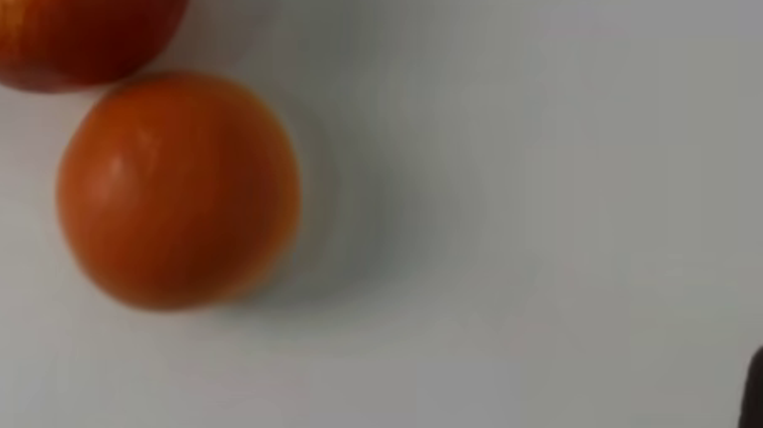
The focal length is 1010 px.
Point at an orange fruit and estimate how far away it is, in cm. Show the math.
Location: (178, 181)
Edge pixels: (59, 205), (297, 176)
Apparent size = √((297 - 59)² + (205 - 176)²) = 240 px
Real size ≈ 6.3 cm
Distance = focal length × real size / apparent size = 1010 × 6.3 / 240 = 26.5 cm
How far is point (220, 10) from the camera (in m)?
0.31
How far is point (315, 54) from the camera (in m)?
0.30
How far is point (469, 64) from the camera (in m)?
0.30
